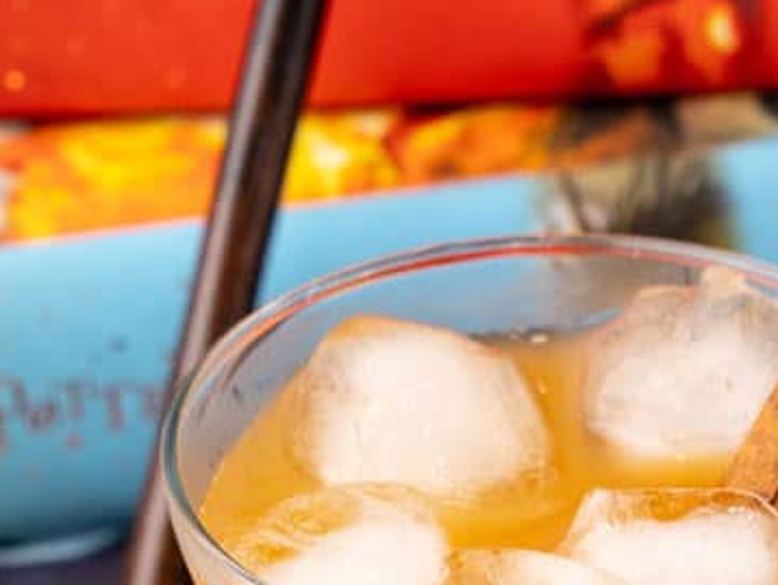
For this image, determine the depth of the ice cube seen at [413, 409]. Tell me briefly. The camera is 493mm from the ice cube seen at [413, 409].
